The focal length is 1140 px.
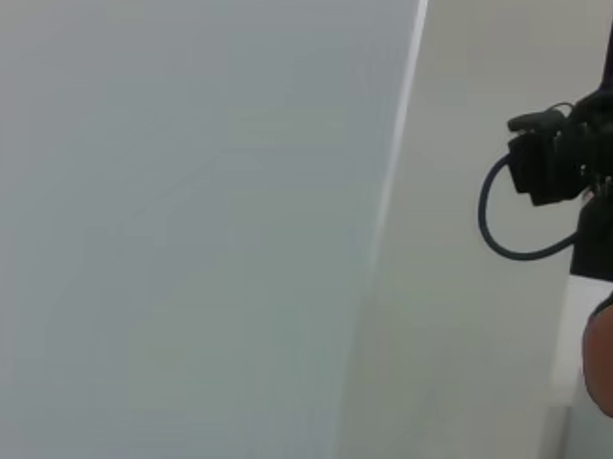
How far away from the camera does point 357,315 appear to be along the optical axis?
2.534 feet

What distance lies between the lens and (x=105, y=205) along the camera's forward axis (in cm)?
79.5

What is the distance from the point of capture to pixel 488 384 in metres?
1.772

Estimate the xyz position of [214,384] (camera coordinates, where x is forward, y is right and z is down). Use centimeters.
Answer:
(75.5, -6.1, 10.4)

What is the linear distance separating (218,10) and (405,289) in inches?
40.38

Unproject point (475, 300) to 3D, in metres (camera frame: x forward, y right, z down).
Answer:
(1.807, 0.262, 0.112)

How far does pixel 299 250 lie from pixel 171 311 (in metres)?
0.097

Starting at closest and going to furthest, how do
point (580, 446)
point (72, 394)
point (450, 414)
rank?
point (72, 394) → point (450, 414) → point (580, 446)

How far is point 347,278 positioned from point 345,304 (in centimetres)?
1.9

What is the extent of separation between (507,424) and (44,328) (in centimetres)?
112.5

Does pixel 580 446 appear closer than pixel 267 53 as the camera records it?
No

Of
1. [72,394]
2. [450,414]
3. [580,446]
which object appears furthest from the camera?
[580,446]

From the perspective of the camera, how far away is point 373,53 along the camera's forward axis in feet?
2.729

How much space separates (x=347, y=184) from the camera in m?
0.801

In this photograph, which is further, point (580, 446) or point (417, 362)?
point (580, 446)

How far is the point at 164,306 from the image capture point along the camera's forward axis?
77.2 centimetres

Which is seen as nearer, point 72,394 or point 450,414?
point 72,394

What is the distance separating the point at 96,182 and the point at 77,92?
0.071 meters

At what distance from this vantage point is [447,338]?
1791 millimetres

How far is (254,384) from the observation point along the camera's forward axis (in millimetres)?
755

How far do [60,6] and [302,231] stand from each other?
0.812ft

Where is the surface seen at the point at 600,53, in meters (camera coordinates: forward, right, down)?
(1.898, 0.463, -0.276)

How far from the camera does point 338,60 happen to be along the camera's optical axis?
830 mm
